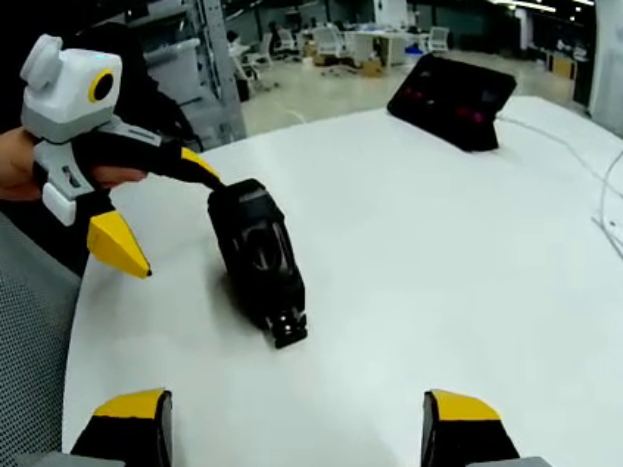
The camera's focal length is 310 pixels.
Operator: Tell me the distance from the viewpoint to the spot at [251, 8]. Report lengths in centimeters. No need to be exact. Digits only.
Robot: 438
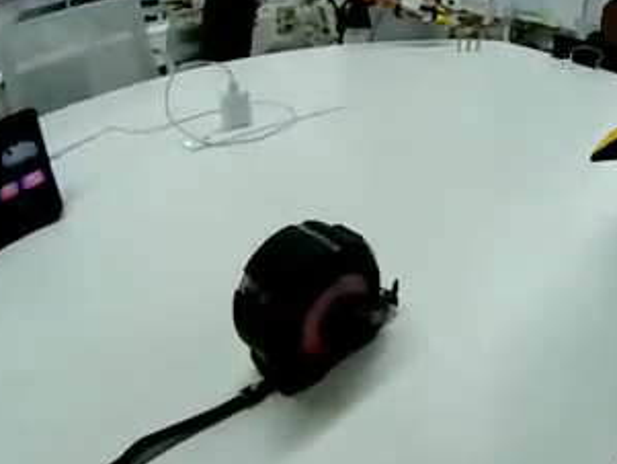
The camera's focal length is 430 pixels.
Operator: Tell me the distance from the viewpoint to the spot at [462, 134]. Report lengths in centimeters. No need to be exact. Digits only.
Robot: 60
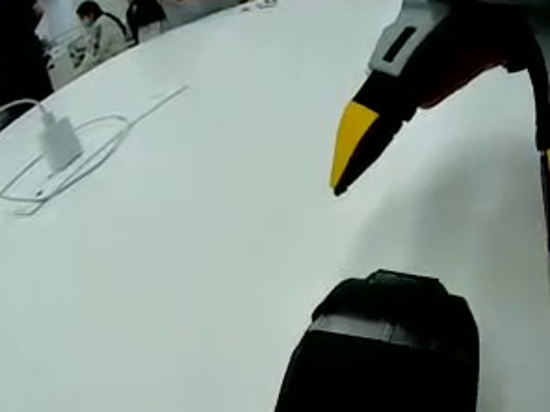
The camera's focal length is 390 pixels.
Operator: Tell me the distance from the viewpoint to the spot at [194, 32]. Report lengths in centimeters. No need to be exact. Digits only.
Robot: 106
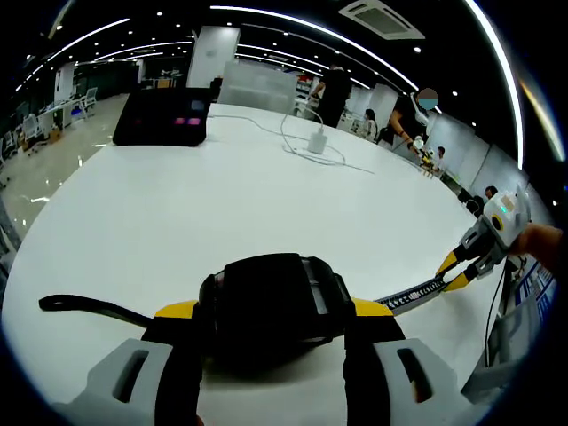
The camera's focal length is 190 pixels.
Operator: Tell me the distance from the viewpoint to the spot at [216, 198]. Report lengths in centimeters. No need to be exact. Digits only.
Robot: 24
